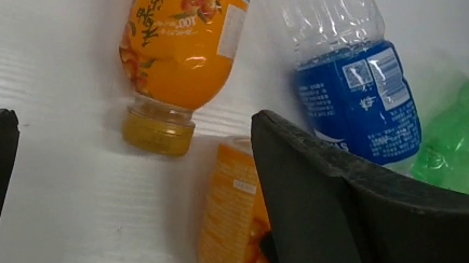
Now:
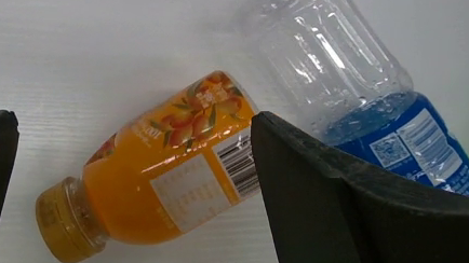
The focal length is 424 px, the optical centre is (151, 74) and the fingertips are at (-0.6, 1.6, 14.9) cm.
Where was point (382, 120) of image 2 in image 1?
[356, 49]
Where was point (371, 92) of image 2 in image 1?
[353, 25]
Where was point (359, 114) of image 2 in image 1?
[339, 41]
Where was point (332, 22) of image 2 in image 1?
out of view
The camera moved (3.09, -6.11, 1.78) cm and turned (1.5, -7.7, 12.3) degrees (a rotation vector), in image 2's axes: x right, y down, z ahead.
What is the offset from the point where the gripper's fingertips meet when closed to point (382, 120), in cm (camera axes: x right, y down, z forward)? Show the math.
In image 1: (356, 49)
Lens distortion: small
Corrected for the turn = (356, 49) rotated by (-1.5, 7.7, -12.3) degrees = (421, 6)
Disparity in y = 6 - 120 = -114 px
Pixels from centre = 6 - 74 = -68 px
Depth = (focal length × move down - pixels from centre × move ahead) / disparity = (424 × (-6.11) - (-68) × 1.78) / (-114) = (-2590.64 - (-121.04)) / (-114) = -2469.6 / (-114) = 21.7 cm
Right of the camera = (x - centre x) × depth / focal length = (382 - 151) × 21.7 / 424 = 11.8 cm
Down from the camera = (y - centre y) × depth / focal length = (120 - 74) × 21.7 / 424 = 2.4 cm
From the fingertips = (right, down, depth) - fingertips = (11.8, 2.4, 21.7) - (-0.6, 1.6, 14.9) = (12.4, 0.8, 6.8) cm
If I closed now, would that point be between the fingertips? no
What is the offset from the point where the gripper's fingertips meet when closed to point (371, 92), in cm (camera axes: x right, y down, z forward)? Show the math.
In image 1: (353, 25)
Lens distortion: small
Corrected for the turn = (353, 25) rotated by (-1.5, 7.7, -12.3) degrees = (411, -18)
Disparity in y = -18 - 92 = -110 px
Pixels from centre = -18 - 74 = -92 px
Depth = (focal length × move down - pixels from centre × move ahead) / disparity = (424 × (-6.11) - (-92) × 1.78) / (-110) = (-2590.64 - (-163.76)) / (-110) = -2426.88 / (-110) = 22.1 cm
Right of the camera = (x - centre x) × depth / focal length = (371 - 151) × 22.1 / 424 = 11.5 cm
Down from the camera = (y - centre y) × depth / focal length = (92 - 74) × 22.1 / 424 = 0.9 cm
From the fingertips = (right, down, depth) - fingertips = (11.5, 0.9, 22.1) - (-0.6, 1.6, 14.9) = (12.1, -0.7, 7.2) cm
If I closed now, would that point be between the fingertips? no
